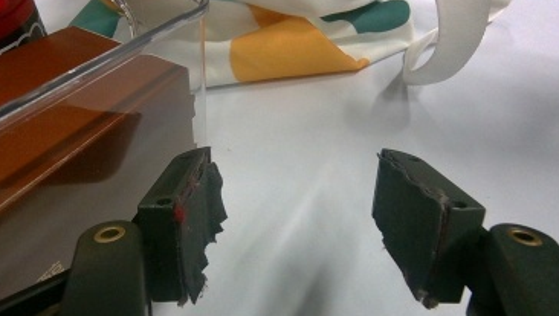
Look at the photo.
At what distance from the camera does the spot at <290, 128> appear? 7.1 inches.
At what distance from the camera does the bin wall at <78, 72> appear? 2.5 inches.
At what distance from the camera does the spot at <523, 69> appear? 10.4 inches.
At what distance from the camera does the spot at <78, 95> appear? 3.3 inches.
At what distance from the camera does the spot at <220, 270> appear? 4.7 inches.
